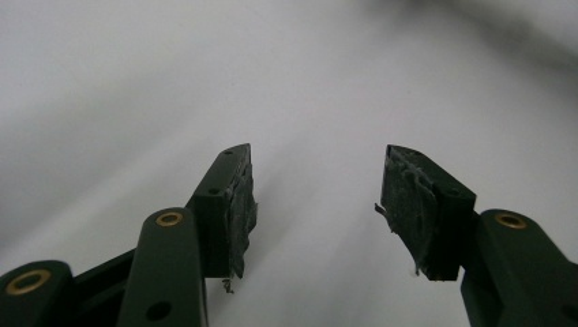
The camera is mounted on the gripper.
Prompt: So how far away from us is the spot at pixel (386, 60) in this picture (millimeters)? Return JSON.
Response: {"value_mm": 199}

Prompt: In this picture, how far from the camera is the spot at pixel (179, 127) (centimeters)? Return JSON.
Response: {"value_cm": 14}

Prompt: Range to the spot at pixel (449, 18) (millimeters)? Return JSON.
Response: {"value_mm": 240}

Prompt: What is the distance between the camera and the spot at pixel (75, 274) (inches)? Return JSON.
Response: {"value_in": 4}

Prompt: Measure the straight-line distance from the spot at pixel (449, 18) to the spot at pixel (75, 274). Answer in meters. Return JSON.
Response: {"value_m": 0.29}

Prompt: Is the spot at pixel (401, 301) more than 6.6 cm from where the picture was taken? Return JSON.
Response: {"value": true}

